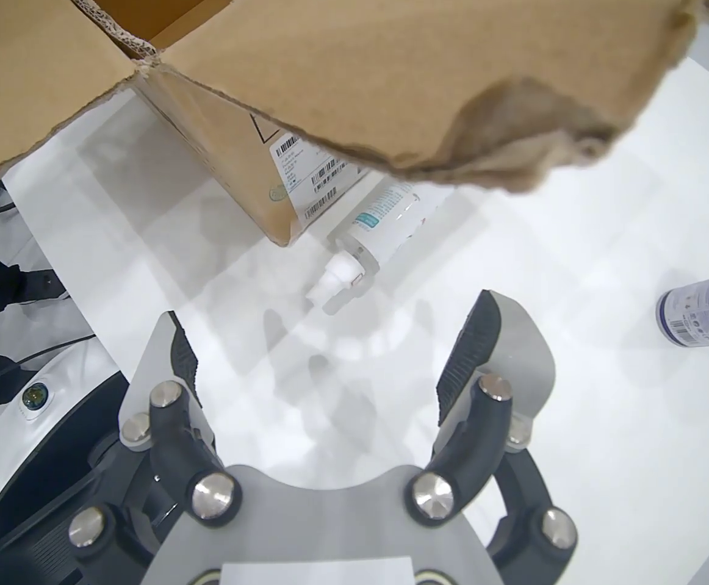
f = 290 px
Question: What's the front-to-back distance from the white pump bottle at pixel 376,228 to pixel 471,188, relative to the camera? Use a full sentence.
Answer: Relative to the white pump bottle at pixel 376,228, pixel 471,188 is further back by 46 millimeters.

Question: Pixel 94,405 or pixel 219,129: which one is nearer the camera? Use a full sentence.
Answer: Of the two, pixel 94,405 and pixel 219,129, the one nearest the camera is pixel 219,129.

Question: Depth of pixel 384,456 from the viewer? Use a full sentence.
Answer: The distance from the camera to pixel 384,456 is 212 millimeters.

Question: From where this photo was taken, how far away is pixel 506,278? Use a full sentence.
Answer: The range from the camera to pixel 506,278 is 231 millimeters.

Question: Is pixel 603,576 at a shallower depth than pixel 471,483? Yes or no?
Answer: No.

